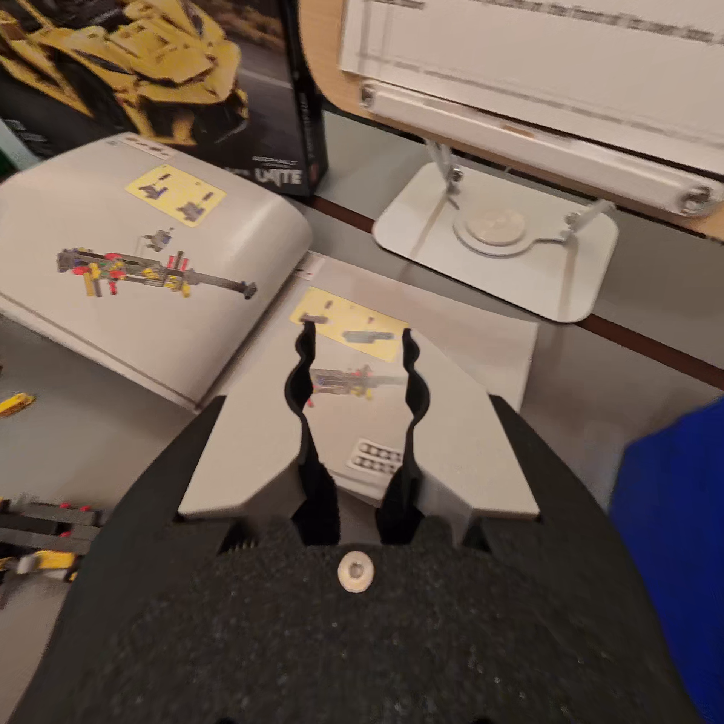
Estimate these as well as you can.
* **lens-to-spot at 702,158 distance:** 148 mm.
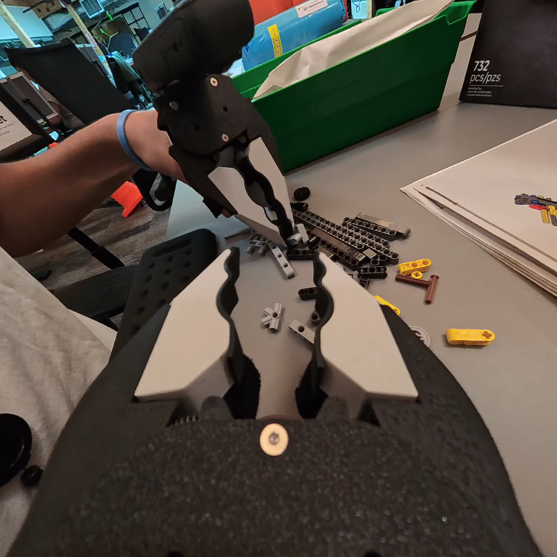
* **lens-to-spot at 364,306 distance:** 91 mm.
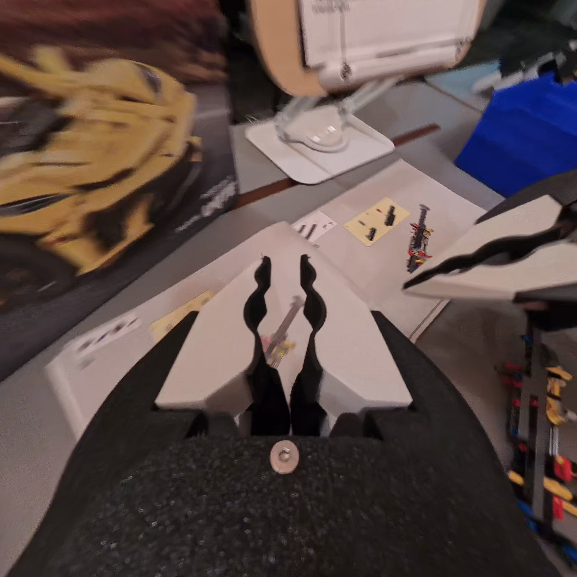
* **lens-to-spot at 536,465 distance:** 185 mm.
